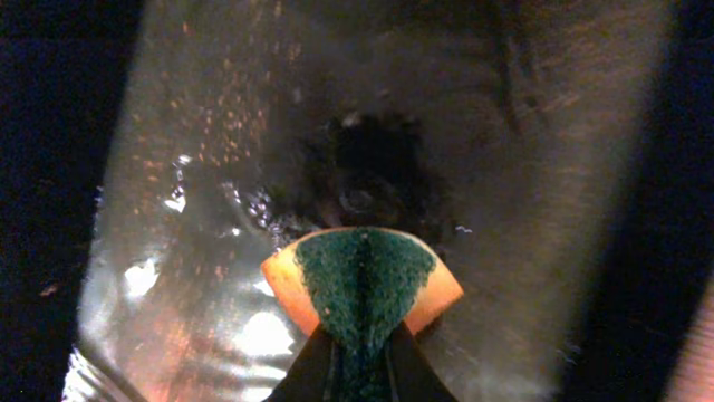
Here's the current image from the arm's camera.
Seen from the camera, the spot at pixel (341,380) lies at a depth of 73 millimeters.
The range from the camera to the spot at pixel (560,386) is 130 millimeters.
The z-distance from the camera to the spot at pixel (329,48) is 121 millimeters.
The z-distance from the camera to the spot at pixel (109,22) is 110 millimeters.
The spot at pixel (237,275) lies at roughly 129 millimeters from the camera.
Measured from the camera, the spot at pixel (163,354) is 131 millimeters away.
The spot at pixel (495,91) lies at roughly 123 millimeters from the camera.
The distance from the spot at pixel (109,22) to the spot at pixel (163,354) is 113 millimeters.
